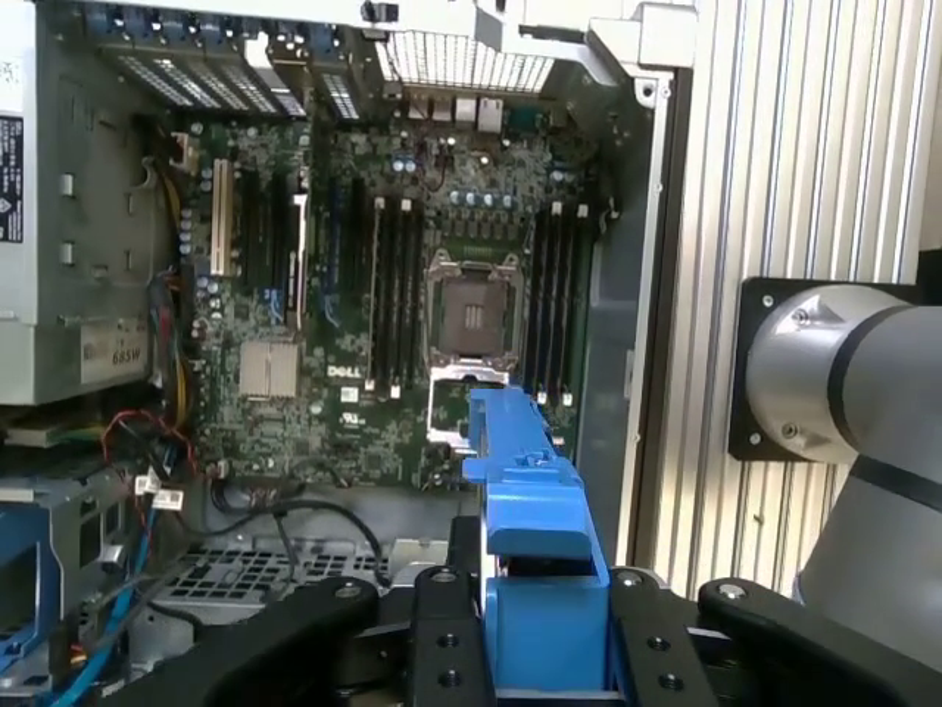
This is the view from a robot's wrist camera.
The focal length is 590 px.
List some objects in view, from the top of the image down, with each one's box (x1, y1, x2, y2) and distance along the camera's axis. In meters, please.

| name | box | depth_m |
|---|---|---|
| grey power supply | [0, 3, 169, 405] | 0.343 |
| green motherboard | [180, 110, 598, 489] | 0.459 |
| black cable | [147, 275, 196, 424] | 0.390 |
| black cable | [288, 458, 350, 489] | 0.477 |
| black cable | [209, 479, 249, 516] | 0.477 |
| black cable | [174, 499, 392, 588] | 0.469 |
| blue cable | [52, 507, 156, 707] | 0.341 |
| black cable | [82, 574, 175, 655] | 0.355 |
| black cable | [147, 601, 208, 644] | 0.392 |

